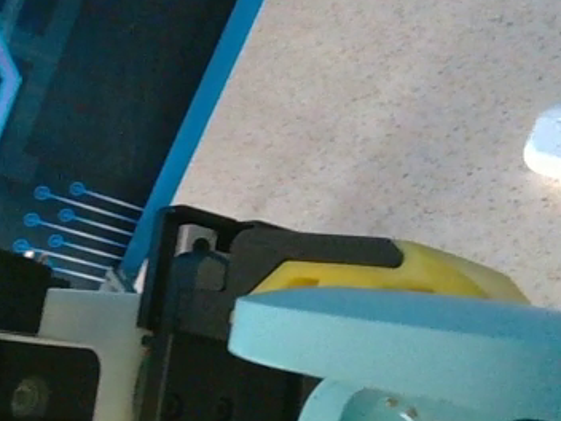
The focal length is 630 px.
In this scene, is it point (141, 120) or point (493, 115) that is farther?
point (141, 120)

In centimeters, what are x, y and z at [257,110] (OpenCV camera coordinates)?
(-2.6, -10.4, 66.2)

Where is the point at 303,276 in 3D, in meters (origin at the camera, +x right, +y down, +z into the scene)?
(0.005, 0.014, 0.131)

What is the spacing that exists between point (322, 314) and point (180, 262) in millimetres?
79

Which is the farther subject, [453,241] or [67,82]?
[67,82]

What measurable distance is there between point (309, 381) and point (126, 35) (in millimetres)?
642

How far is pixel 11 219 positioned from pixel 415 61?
49.7 centimetres

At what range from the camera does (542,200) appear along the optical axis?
0.403 meters

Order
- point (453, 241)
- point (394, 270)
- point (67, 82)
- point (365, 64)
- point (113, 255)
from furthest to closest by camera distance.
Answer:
point (113, 255) → point (67, 82) → point (365, 64) → point (453, 241) → point (394, 270)

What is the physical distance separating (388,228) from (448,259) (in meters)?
0.362

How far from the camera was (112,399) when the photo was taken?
154 mm

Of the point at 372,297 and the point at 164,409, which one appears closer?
the point at 372,297

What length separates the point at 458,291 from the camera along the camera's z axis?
0.393 ft

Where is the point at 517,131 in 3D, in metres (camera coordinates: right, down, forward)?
(0.153, -0.051, 0.430)

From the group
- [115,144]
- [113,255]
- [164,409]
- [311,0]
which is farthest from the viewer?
[113,255]

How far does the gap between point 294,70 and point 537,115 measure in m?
0.271

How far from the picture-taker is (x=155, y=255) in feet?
0.537

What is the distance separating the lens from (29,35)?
667mm

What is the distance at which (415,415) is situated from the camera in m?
0.105

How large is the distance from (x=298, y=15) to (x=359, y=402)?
59.3 cm

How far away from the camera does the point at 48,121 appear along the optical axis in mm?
711

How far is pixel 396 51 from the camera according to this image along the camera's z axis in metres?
0.535

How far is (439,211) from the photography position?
457mm
